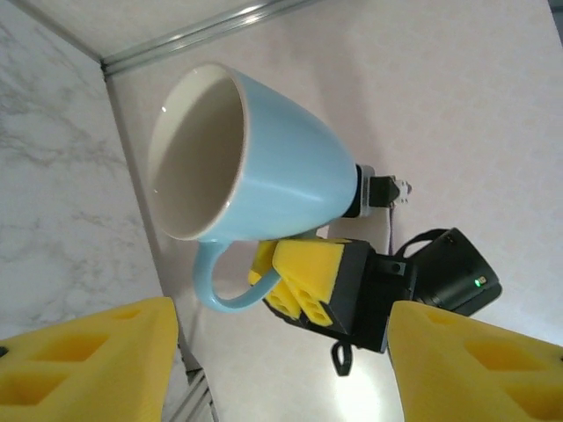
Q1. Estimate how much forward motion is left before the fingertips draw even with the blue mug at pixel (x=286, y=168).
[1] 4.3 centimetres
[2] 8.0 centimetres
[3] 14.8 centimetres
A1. [2]

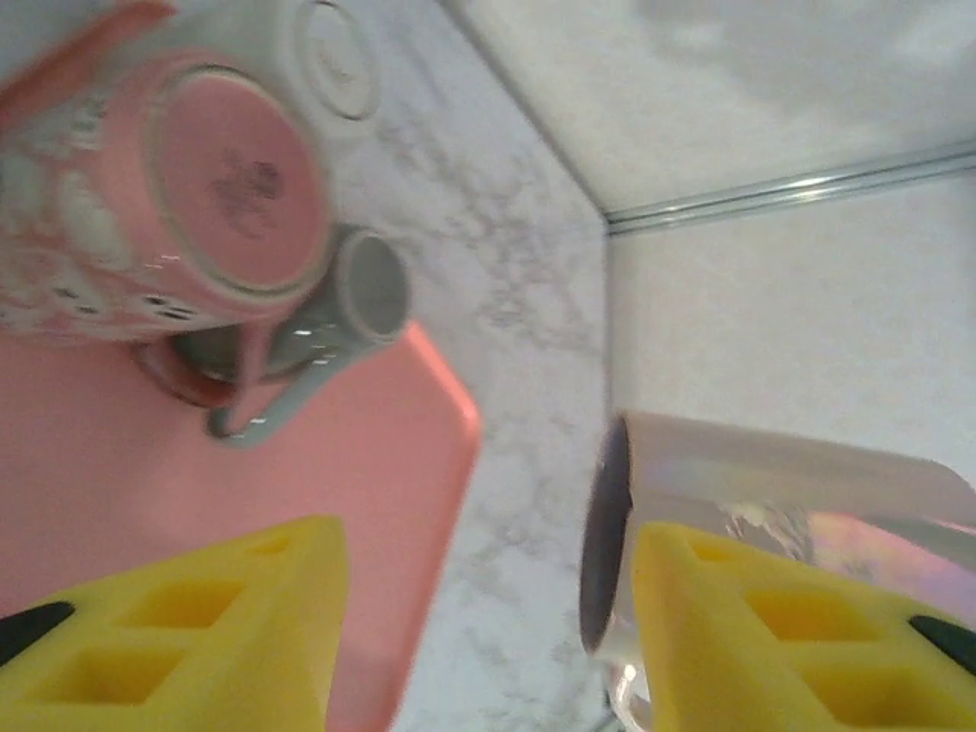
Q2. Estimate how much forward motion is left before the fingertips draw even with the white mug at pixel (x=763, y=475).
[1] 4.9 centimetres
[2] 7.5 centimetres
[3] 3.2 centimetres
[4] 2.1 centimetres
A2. [2]

